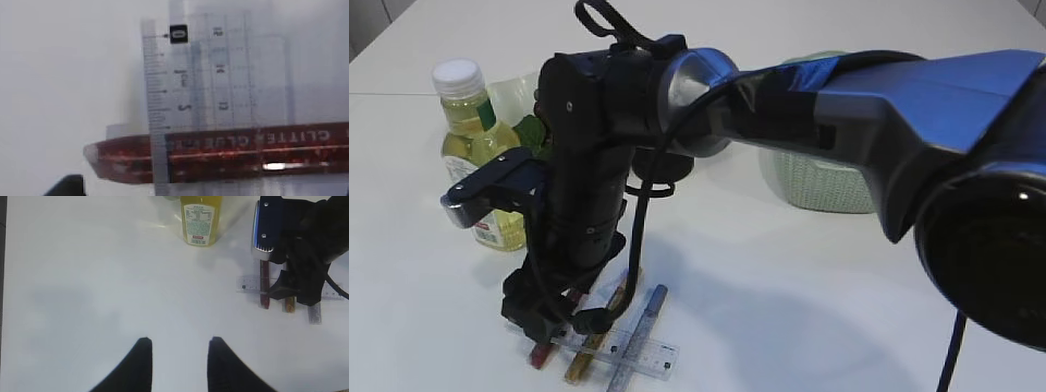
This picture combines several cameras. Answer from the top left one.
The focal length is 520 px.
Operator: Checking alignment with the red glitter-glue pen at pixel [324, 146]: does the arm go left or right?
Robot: Right
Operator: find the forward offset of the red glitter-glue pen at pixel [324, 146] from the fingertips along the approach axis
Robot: 2.1 cm
